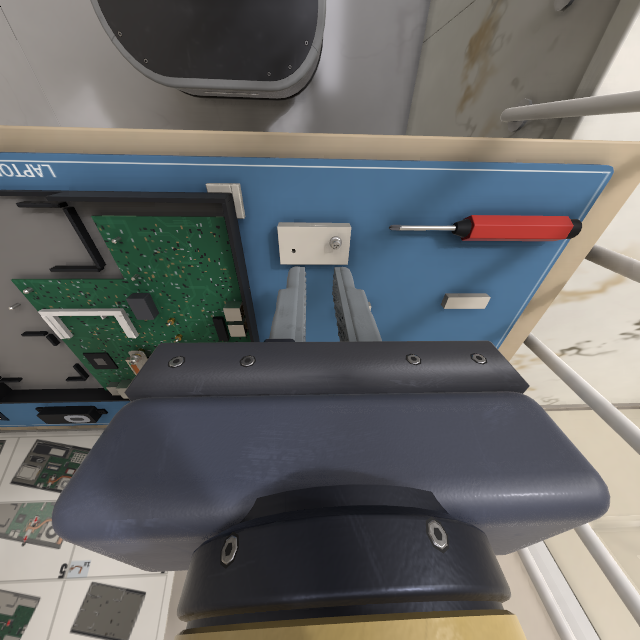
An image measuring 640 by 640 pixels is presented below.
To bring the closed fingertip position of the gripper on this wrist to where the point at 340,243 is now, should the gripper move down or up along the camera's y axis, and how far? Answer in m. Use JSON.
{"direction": "up", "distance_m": 0.035}

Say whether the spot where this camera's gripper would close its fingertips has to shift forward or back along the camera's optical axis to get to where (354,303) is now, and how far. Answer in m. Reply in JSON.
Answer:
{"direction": "back", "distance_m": 0.041}

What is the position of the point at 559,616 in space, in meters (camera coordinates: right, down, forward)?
(0.293, 0.363, 0.293)

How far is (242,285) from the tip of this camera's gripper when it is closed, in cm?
8.2

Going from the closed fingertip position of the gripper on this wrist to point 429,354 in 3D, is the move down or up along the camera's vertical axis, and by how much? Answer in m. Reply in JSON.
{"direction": "down", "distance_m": 0.038}

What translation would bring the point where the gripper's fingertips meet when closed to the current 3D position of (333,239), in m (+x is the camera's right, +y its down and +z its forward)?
(0.011, -0.038, 0.031)

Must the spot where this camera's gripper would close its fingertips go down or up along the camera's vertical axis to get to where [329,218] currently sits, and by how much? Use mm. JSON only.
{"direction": "up", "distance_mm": 57}

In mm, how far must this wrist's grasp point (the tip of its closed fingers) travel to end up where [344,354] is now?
95

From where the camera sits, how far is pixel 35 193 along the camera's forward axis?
0.570 ft

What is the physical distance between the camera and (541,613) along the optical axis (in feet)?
1.239

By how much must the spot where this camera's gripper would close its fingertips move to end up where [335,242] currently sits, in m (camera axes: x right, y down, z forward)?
(0.013, -0.035, 0.029)

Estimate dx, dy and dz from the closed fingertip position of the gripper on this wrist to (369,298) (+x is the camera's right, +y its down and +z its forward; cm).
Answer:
(5.2, 0.5, 8.6)

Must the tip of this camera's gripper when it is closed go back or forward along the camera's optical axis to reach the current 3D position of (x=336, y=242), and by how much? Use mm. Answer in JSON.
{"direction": "forward", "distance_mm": 29}

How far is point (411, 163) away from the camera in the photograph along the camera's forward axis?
0.177 meters

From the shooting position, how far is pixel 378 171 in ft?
0.588

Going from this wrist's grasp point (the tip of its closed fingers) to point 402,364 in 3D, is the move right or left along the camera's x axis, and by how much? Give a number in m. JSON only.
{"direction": "right", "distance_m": 0.025}

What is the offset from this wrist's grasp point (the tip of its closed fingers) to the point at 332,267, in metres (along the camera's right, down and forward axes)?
(0.012, -0.023, 0.063)
